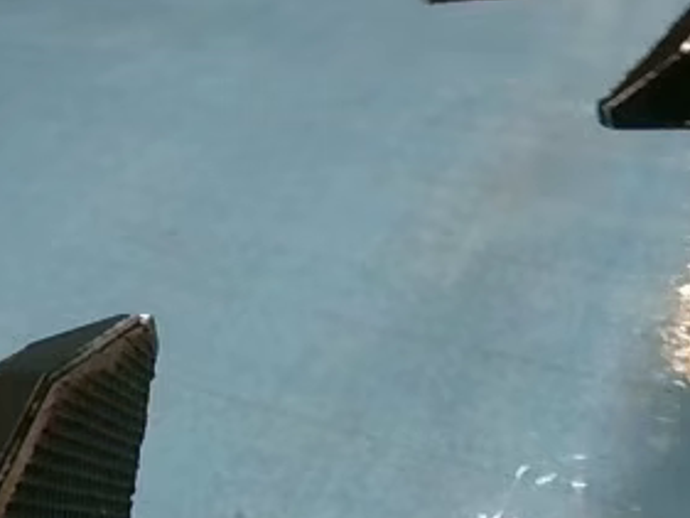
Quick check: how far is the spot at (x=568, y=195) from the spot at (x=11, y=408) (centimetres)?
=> 24.3
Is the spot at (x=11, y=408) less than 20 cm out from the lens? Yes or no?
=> Yes.
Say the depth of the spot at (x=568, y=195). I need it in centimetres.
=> 30.0
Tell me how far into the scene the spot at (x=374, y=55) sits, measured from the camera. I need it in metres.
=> 0.391
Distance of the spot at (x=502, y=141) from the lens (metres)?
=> 0.329
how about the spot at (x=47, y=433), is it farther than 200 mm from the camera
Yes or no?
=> No.
